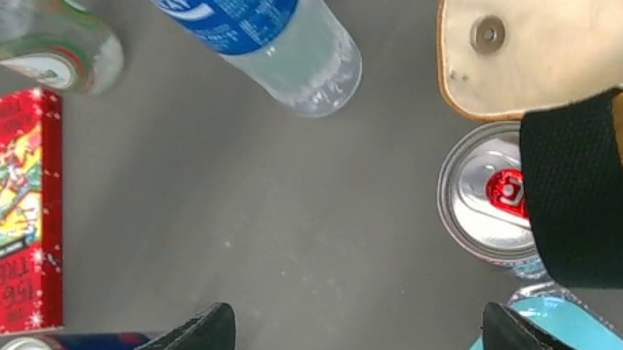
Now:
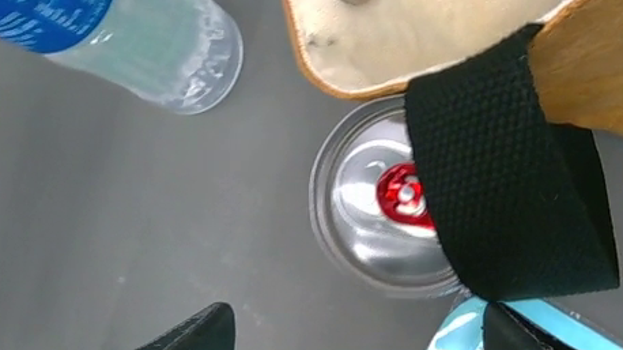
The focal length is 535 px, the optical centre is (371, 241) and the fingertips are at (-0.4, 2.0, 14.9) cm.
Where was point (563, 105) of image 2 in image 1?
out of view
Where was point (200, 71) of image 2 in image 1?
[327, 84]
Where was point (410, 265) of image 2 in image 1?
[504, 242]
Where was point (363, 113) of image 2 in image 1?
[484, 131]
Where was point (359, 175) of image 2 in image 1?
[476, 172]
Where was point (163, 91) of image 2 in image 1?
[295, 95]
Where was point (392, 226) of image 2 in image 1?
[494, 212]
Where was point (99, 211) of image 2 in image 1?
[218, 185]
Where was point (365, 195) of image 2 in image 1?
[478, 187]
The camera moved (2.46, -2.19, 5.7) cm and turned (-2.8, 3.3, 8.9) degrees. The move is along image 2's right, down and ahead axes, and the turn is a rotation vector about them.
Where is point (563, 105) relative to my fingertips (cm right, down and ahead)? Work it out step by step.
Same point in image 1: out of view, so can't triangulate
Estimated depth: about 17.9 cm
Right of the camera = (x - centre x) * depth / focal length = (563 - 371) * 17.9 / 535 = 6.4 cm
Down from the camera = (y - centre y) * depth / focal length = (105 - 241) * 17.9 / 535 = -4.6 cm
From the fingertips = (right, down, depth) - fingertips = (6.4, -4.6, 17.9) - (-0.4, 2.0, 14.9) = (6.8, -6.6, 3.0) cm
Between the fingers? no
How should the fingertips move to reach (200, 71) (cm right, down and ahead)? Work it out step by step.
Same point in image 1: (327, 84)
Lens distortion: small
Corrected for the turn = (327, 84) rotated by (2.8, -3.3, -8.9) degrees = (269, 65)
Disparity in x = 269 - 200 = 69 px
Pixels from centre = 269 - 371 = -102 px
Depth = (focal length * move right - pixels from centre * move ahead) / disparity = (535 * 2.46 - (-102) * 5.7) / 69 = (1316.1 - (-581.4)) / 69 = 1897.5 / 69 = 27.5 cm
Right of the camera = (x - centre x) * depth / focal length = (200 - 371) * 27.5 / 535 = -8.8 cm
Down from the camera = (y - centre y) * depth / focal length = (71 - 241) * 27.5 / 535 = -8.7 cm
From the fingertips = (right, down, depth) - fingertips = (-8.8, -8.7, 27.5) - (-0.4, 2.0, 14.9) = (-8.4, -10.7, 12.6) cm
Between the fingers? no
